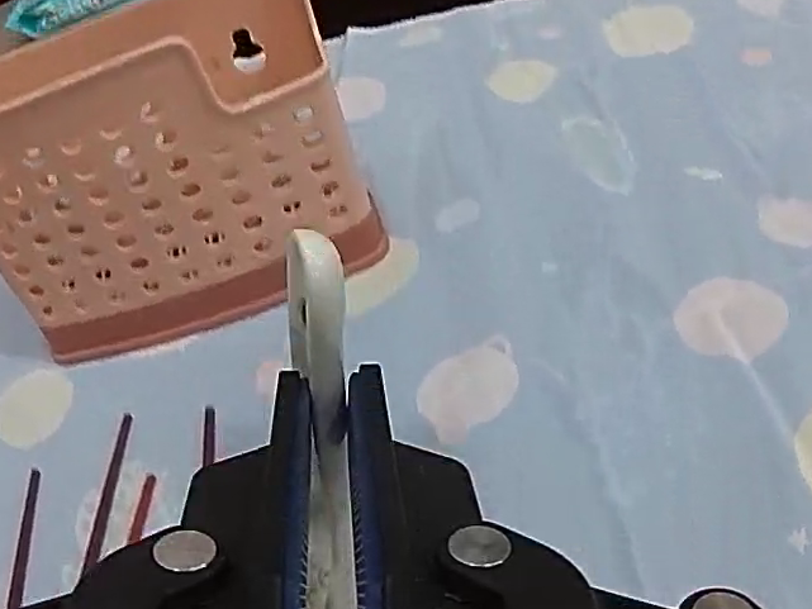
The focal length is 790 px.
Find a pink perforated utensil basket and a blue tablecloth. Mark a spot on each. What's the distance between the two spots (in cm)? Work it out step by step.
Pink perforated utensil basket: pixel (152, 191), depth ≈ 33.6 cm
Blue tablecloth: pixel (767, 401), depth ≈ 25.0 cm
Offset across the image ≈ 25.0 cm
Depth offset = 33.6 − 25.0 = 8.6 cm
Straight-line distance = √(offset across the image² + depth offset²) = √(25.0² + 8.6²) = 26.4 cm
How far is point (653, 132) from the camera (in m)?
0.39
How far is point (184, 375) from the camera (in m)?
0.36
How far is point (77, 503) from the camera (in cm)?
31.7
